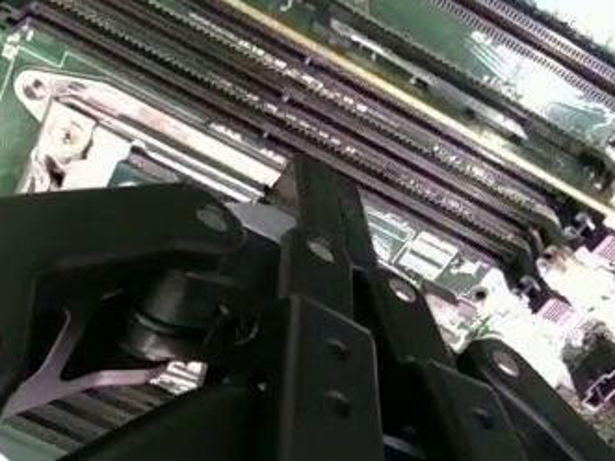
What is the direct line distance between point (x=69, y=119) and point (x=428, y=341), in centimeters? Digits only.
10.5
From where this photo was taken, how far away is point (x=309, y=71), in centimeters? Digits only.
16.8
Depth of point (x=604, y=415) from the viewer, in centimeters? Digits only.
22.1
